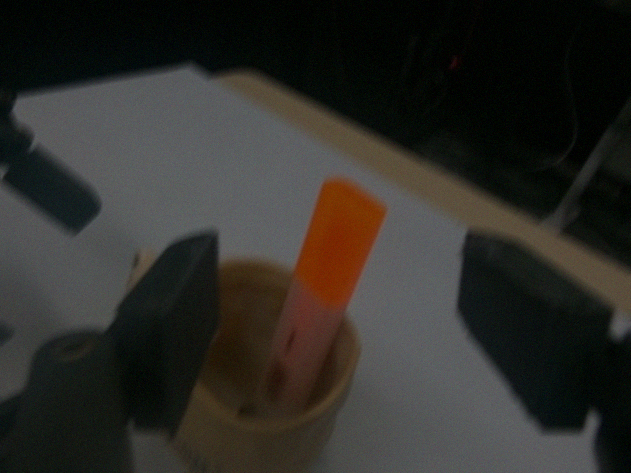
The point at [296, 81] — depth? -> Approx. 1.54 meters
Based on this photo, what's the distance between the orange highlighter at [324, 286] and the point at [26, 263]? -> Approx. 0.21 meters
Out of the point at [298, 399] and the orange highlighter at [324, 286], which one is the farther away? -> The point at [298, 399]
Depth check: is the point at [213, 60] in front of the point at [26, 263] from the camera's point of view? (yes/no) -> No
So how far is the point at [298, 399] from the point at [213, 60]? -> Approx. 1.45 meters
